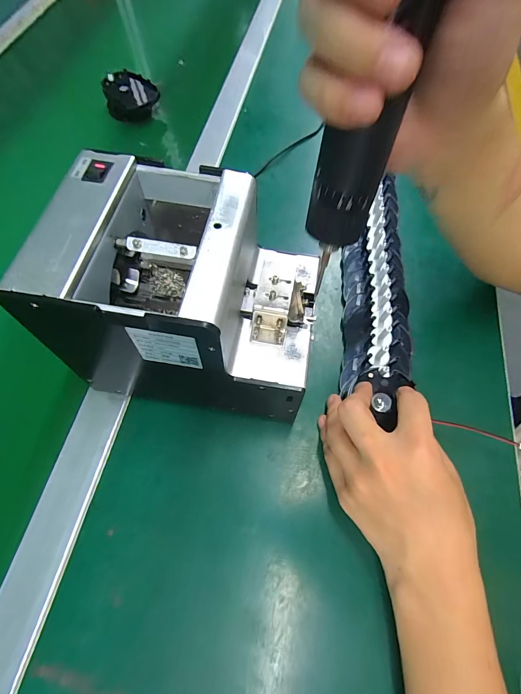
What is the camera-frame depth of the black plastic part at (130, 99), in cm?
49.5
